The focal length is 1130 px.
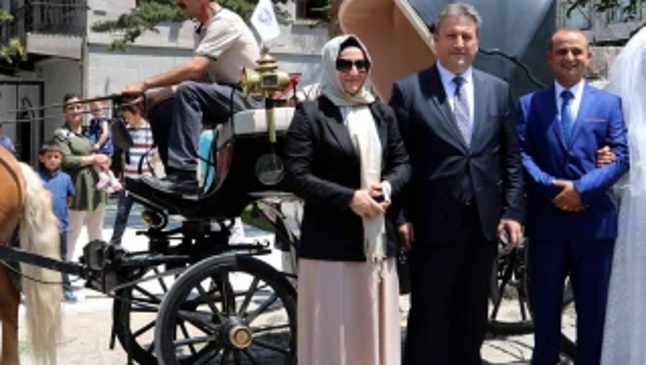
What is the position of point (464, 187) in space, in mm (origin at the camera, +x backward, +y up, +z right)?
(-5497, -23, 683)

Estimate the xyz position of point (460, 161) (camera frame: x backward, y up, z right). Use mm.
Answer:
(-5501, 105, 665)

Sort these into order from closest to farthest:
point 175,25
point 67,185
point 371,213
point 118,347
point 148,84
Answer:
point 371,213, point 148,84, point 118,347, point 67,185, point 175,25

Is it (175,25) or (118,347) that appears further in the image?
(175,25)

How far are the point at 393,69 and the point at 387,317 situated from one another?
2.35 meters

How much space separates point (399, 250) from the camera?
5.60 meters

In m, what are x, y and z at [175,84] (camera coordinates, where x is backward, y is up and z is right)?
(-6.61, 0.58, -0.87)

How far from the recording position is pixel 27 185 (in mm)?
6742

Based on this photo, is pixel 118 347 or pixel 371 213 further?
pixel 118 347

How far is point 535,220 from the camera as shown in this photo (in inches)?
236

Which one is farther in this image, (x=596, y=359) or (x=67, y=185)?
(x=67, y=185)

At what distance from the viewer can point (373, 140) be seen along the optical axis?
17.8 ft

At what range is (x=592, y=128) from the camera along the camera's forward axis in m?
5.90

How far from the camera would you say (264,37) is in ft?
26.6

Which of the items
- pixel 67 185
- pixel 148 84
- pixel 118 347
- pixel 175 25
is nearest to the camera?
pixel 148 84

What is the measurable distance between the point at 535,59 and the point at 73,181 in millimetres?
5651

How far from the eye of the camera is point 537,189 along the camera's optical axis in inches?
232

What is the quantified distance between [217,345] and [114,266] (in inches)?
31.0

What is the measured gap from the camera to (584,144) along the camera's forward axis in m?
5.89

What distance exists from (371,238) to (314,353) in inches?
24.1

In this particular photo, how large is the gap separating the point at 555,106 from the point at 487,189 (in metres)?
0.77

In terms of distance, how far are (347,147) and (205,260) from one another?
1.22 metres

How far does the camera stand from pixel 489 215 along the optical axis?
18.1 ft
